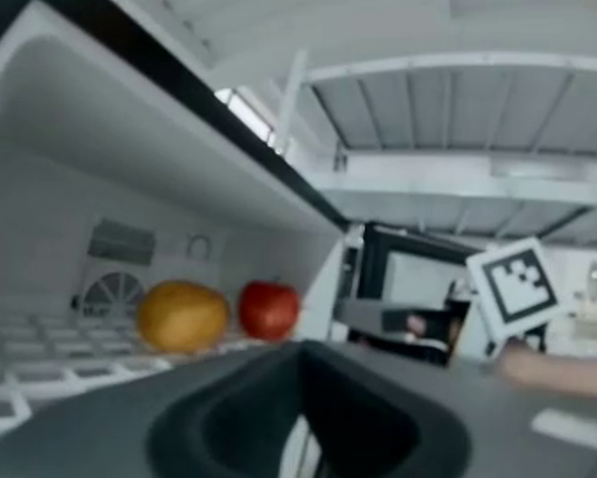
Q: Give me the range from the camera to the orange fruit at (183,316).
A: About 19.6 cm
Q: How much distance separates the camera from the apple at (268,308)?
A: About 30.3 cm
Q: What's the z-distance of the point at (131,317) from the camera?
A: About 28.8 cm
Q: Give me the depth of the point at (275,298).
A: About 30.8 cm
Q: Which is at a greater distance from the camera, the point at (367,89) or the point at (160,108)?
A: The point at (367,89)
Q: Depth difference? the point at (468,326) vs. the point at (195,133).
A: About 3.9 cm
